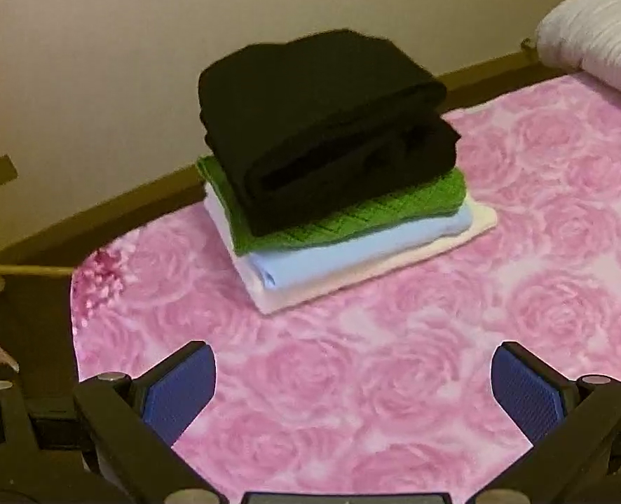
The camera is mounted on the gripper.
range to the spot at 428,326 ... 568 millimetres.
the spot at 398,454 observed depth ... 484 millimetres.
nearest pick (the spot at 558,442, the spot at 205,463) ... The spot at 558,442.
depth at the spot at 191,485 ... 64 millimetres.
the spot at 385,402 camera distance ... 521 millimetres.
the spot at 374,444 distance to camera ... 496 millimetres.
